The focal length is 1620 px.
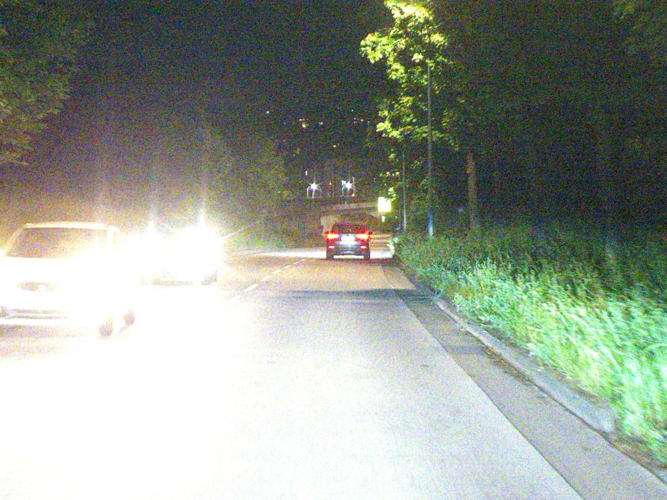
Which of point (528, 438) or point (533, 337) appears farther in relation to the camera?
point (533, 337)

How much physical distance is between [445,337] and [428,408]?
7926mm

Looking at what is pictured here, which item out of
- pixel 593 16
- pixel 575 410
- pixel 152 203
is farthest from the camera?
pixel 152 203

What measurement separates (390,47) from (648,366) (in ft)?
133

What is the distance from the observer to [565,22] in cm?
2393

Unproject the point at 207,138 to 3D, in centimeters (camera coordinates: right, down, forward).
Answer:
(-537, -473, 6928)

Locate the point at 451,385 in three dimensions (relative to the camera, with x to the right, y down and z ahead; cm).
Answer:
(111, 127, 1525)

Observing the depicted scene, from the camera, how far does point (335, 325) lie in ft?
77.8

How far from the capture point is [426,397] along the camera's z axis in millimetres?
14143

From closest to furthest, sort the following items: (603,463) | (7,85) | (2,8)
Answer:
(603,463), (2,8), (7,85)

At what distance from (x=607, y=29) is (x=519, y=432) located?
15.1 metres

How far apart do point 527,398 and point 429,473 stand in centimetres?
436

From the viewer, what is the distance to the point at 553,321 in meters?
16.2

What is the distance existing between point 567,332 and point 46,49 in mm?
20263

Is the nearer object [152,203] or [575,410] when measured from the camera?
[575,410]

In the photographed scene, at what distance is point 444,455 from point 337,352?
8.37 meters

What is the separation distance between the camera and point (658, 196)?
49.7 meters

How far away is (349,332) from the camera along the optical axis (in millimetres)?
22000

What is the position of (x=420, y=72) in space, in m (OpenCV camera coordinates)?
(2.78, -5.66, 51.89)

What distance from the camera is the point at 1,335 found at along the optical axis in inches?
817

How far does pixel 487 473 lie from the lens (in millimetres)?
9921

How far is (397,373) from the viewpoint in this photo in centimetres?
1643
